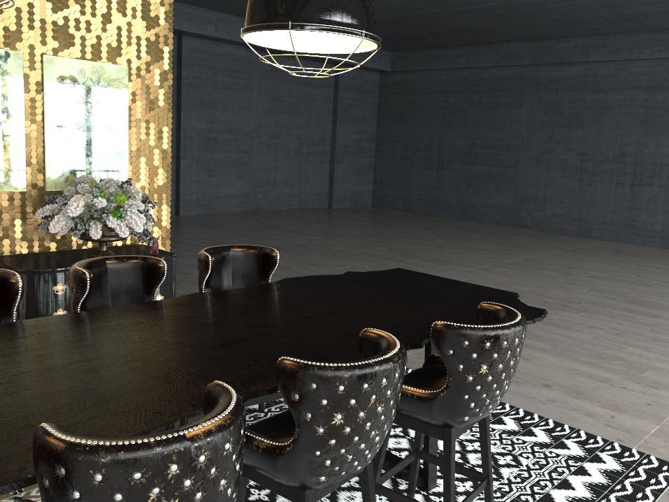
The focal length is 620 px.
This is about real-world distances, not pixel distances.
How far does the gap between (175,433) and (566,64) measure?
14369 mm

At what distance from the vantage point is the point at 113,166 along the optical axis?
5440 millimetres

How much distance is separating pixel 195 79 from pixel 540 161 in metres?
8.06

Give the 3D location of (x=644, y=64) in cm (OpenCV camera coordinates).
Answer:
(640, -384, 1267)

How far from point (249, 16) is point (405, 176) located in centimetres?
1487

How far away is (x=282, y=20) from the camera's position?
2447mm

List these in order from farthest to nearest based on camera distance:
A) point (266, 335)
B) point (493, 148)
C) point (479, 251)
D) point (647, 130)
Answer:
point (493, 148)
point (647, 130)
point (479, 251)
point (266, 335)

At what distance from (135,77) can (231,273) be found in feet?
8.75

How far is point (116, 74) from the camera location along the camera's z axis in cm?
533

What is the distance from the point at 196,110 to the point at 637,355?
10.6 meters

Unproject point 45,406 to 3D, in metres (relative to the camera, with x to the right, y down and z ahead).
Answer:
(-0.86, 0.46, 1.86)

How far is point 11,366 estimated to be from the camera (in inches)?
84.5

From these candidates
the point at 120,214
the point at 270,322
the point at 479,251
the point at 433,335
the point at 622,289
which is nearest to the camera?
the point at 433,335

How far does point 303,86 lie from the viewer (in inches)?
623

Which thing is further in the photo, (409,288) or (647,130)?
(647,130)

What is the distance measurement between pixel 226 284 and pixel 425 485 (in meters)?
1.59

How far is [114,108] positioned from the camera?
5.37 m

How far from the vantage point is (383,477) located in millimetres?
2754

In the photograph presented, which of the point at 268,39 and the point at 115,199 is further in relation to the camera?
the point at 115,199

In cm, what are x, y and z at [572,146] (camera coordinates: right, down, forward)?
(535, -235, 1387)

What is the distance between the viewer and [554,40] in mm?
13773

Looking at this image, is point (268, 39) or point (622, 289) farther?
point (622, 289)

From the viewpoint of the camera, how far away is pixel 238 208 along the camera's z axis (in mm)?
14726
